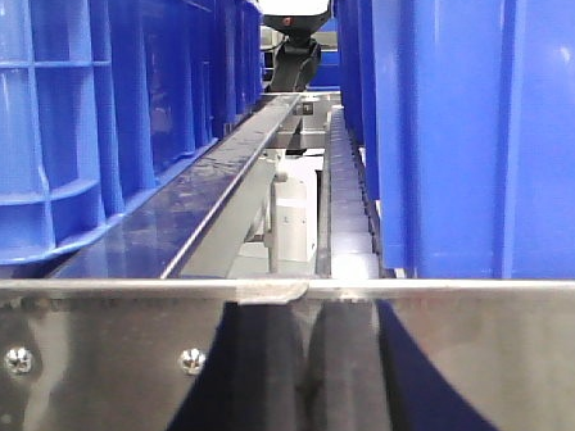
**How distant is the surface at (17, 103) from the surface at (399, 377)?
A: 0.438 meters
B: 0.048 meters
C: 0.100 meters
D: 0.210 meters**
D

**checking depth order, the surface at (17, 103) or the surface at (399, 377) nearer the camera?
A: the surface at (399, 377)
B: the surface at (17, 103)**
A

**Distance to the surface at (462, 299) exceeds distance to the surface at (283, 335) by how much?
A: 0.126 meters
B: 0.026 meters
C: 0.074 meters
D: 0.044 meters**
A

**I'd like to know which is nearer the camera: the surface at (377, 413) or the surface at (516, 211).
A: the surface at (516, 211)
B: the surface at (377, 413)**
B

